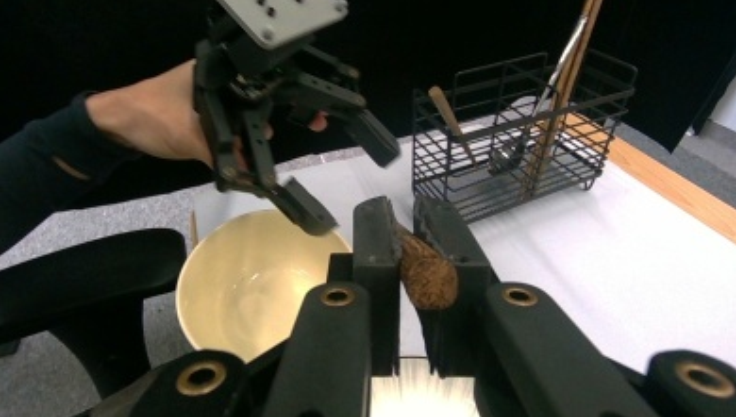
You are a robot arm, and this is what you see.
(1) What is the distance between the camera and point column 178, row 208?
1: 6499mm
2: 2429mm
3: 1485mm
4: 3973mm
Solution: 3
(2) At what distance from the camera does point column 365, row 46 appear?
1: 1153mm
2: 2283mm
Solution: 1
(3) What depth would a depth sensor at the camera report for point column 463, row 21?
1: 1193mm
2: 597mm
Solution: 1
